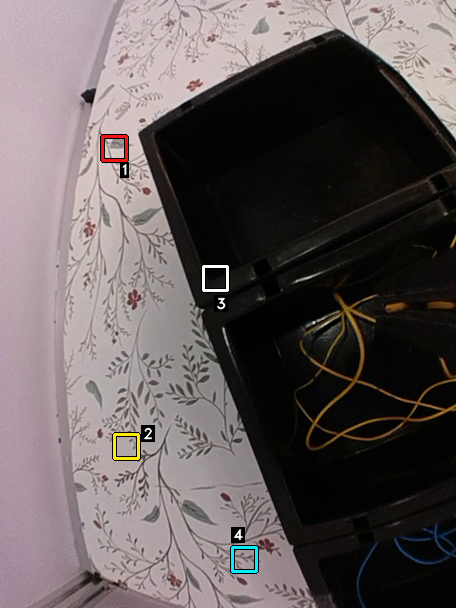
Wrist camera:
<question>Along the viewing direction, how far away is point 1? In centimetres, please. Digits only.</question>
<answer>28.9</answer>
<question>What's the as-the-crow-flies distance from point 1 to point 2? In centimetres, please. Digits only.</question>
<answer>28.3</answer>
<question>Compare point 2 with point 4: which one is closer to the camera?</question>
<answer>point 4</answer>
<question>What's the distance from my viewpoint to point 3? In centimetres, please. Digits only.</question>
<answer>14.5</answer>
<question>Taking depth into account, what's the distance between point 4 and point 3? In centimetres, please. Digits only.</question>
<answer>22.0</answer>
